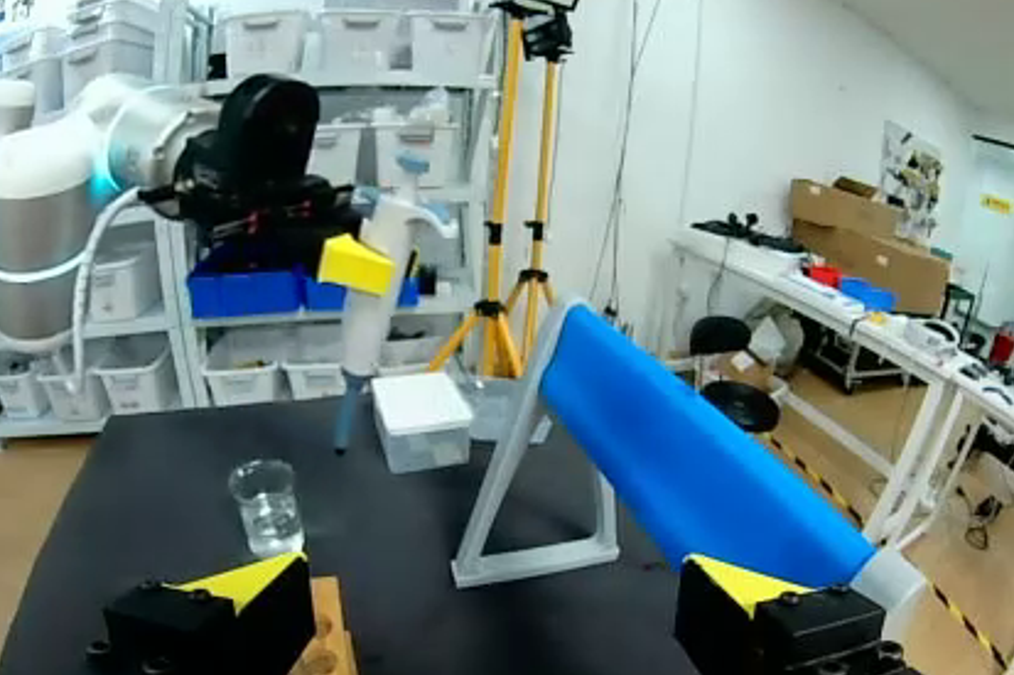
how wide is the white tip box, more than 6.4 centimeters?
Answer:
Yes
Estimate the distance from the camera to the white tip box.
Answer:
59.2 centimeters
